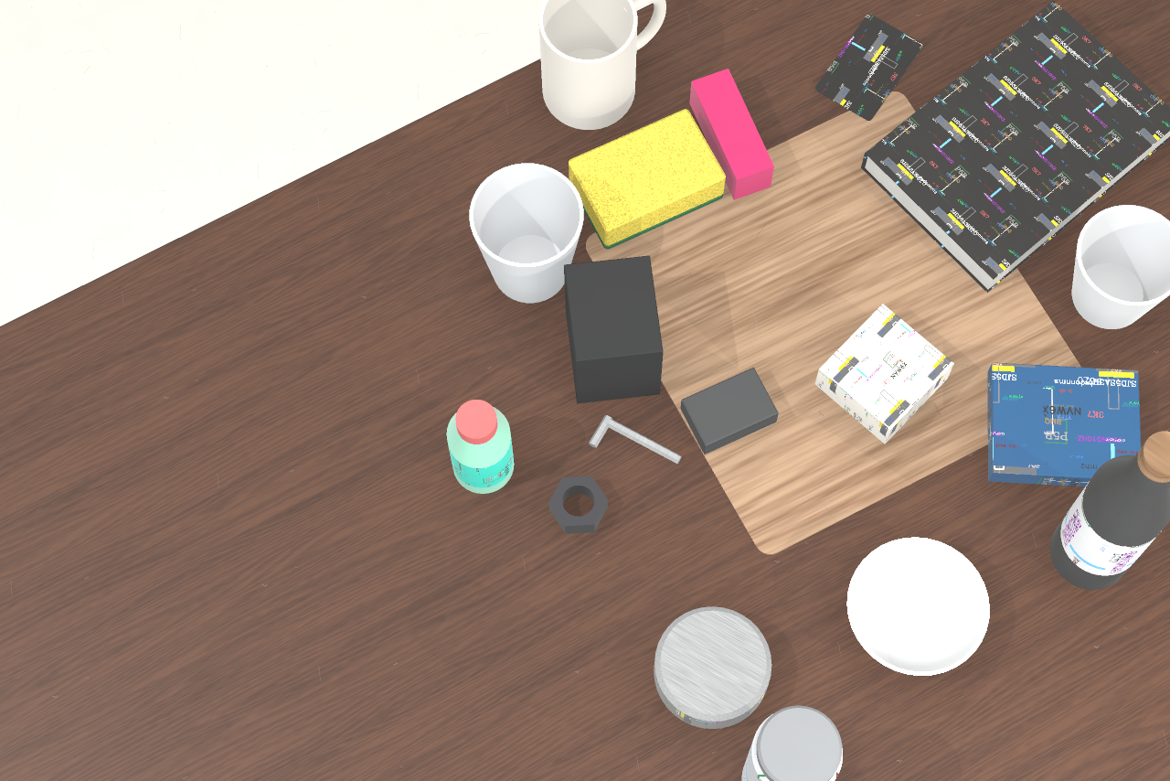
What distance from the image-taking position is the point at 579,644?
1.58m

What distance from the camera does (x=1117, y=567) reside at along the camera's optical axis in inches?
60.36

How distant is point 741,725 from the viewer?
1.56 metres

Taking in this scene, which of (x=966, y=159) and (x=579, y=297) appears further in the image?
(x=966, y=159)

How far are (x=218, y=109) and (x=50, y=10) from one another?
0.27 meters

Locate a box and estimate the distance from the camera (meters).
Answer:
[613, 329], 1.565 meters

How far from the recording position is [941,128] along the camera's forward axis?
169.4cm

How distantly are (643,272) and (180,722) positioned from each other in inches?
18.77

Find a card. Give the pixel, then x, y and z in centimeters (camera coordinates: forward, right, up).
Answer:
(868, 67), at (174.3, 23.3, 26.6)

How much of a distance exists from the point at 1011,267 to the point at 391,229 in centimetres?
49.3

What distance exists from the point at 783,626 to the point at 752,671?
2.40 inches

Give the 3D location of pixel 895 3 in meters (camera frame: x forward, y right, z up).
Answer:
(1.767, 0.259, 0.323)

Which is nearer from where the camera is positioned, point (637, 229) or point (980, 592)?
point (980, 592)

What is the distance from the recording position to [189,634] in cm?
158.3

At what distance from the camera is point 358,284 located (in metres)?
1.68

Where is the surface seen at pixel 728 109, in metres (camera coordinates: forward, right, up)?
(1.690, 0.114, 0.224)

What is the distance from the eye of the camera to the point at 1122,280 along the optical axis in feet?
5.49

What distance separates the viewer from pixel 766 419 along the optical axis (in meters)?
1.62
